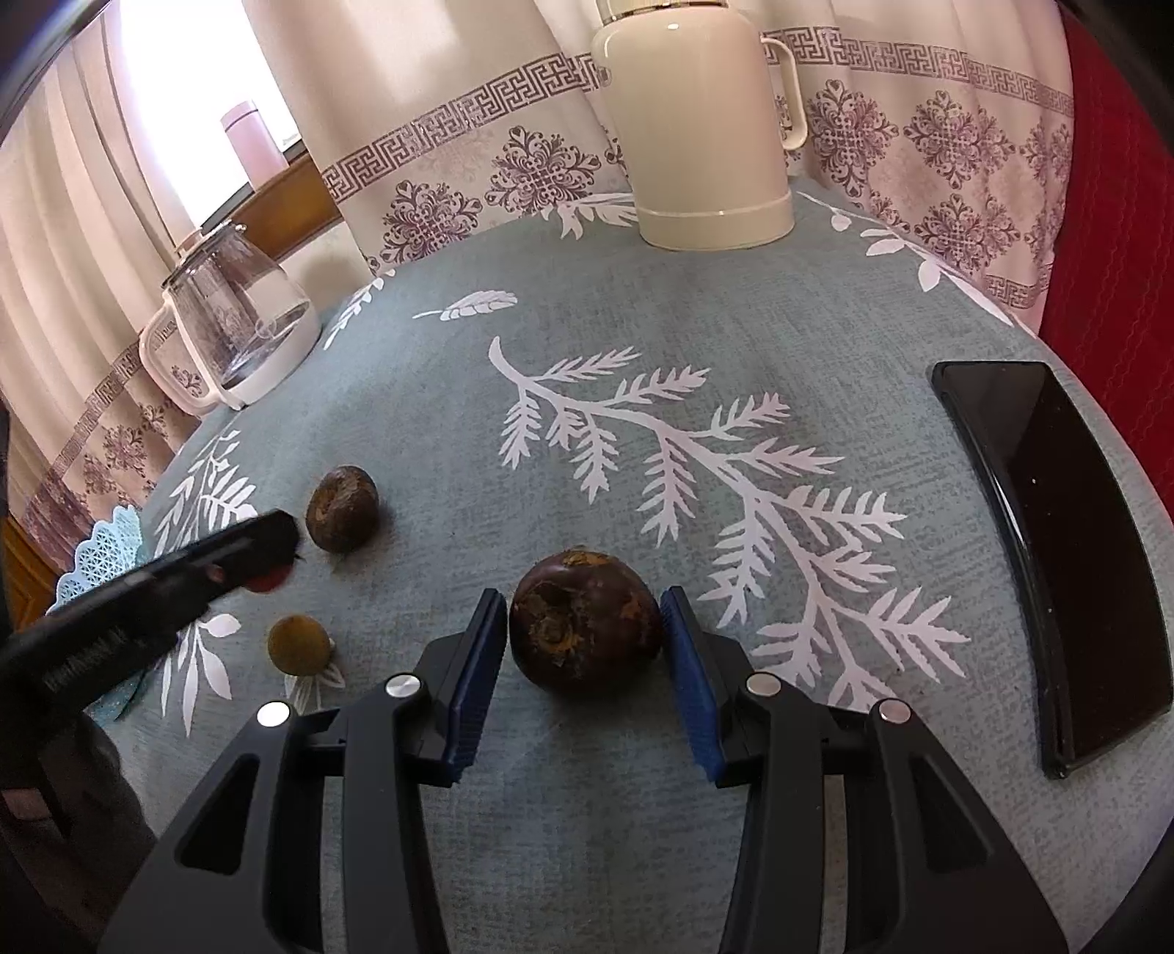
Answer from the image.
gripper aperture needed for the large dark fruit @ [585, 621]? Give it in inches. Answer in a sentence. A grasp on the large dark fruit @ [585, 621] requires a jaw opening of about 1.6 inches.
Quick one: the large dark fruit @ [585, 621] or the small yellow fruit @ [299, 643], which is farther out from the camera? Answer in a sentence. Of the pair the small yellow fruit @ [299, 643] and the large dark fruit @ [585, 621], the one farther out is the small yellow fruit.
